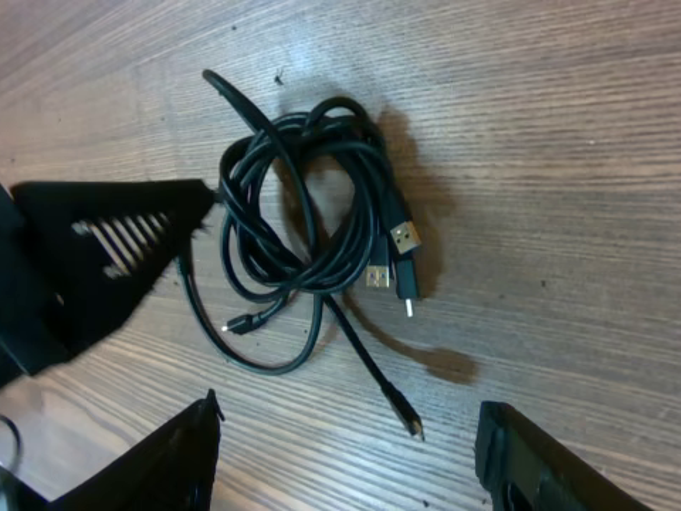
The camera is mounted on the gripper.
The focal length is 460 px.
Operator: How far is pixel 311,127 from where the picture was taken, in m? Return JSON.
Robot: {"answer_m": 0.243}
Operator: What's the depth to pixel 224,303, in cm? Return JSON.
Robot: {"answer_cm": 33.9}
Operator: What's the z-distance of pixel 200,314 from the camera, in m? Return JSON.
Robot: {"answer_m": 0.358}
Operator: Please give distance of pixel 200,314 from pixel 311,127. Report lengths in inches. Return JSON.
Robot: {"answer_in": 7.3}
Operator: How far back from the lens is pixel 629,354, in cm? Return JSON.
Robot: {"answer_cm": 19.1}
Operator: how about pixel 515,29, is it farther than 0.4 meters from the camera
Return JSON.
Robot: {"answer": false}
